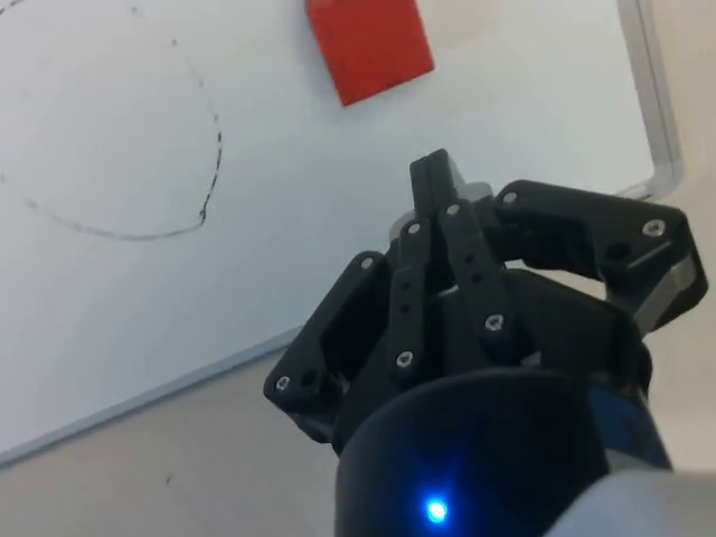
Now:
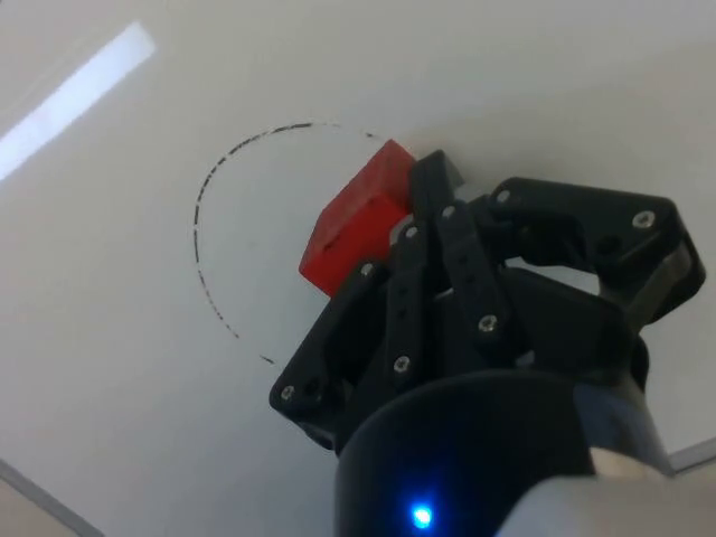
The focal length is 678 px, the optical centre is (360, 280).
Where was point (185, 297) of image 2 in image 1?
out of view
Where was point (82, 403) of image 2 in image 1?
out of view
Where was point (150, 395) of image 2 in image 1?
out of view
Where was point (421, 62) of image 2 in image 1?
out of view
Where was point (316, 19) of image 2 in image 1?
out of view
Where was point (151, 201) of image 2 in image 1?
out of view
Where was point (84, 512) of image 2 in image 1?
out of view
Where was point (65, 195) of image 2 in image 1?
out of view
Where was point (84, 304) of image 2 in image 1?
out of view
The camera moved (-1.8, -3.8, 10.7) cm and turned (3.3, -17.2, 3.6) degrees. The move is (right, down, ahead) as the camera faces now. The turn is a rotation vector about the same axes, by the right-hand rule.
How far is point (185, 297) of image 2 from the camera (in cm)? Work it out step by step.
Same point in image 1: out of view, so can't triangulate
Depth by eye ≈ 33.6 cm
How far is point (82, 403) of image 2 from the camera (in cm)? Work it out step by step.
Same point in image 1: out of view, so can't triangulate
Depth by eye ≈ 39.3 cm
